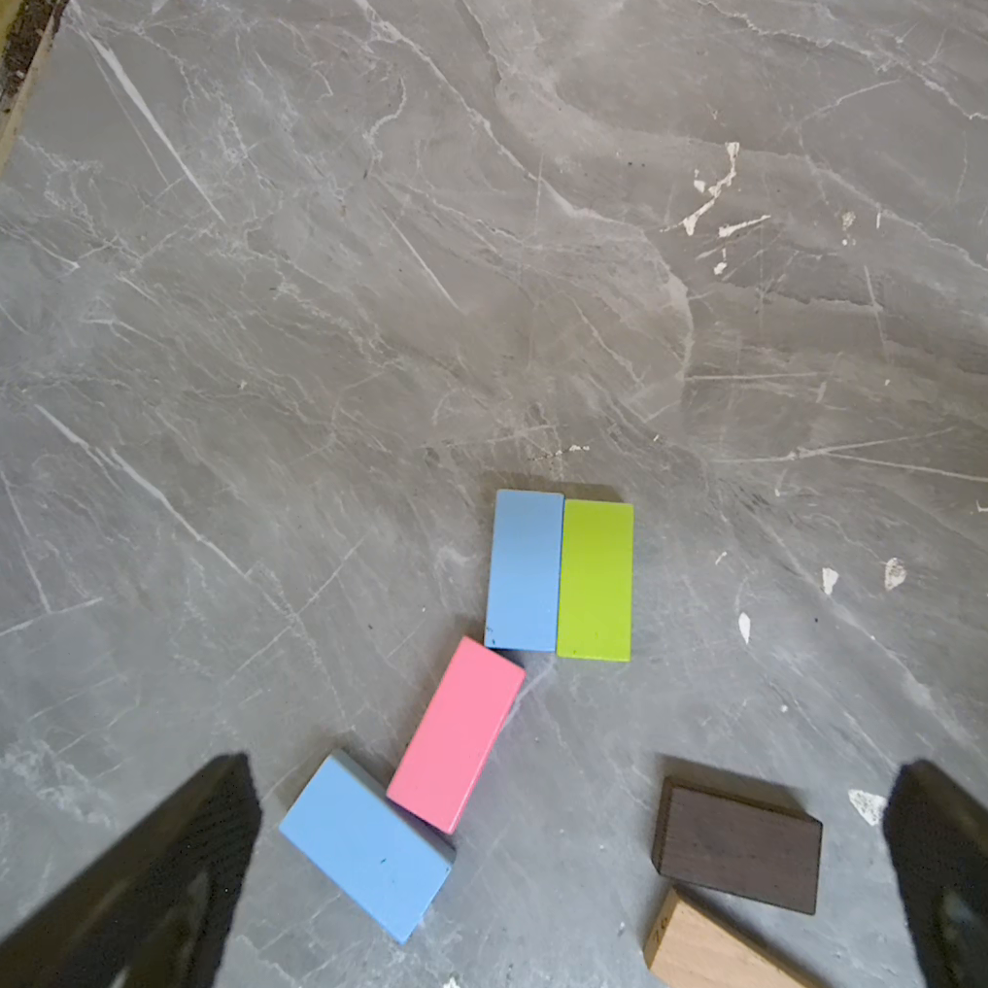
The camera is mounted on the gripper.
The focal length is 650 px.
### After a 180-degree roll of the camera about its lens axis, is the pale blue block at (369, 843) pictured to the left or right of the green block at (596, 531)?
right

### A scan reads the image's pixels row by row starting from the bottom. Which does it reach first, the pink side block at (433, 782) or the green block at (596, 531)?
the pink side block

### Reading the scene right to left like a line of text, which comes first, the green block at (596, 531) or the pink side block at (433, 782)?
the green block

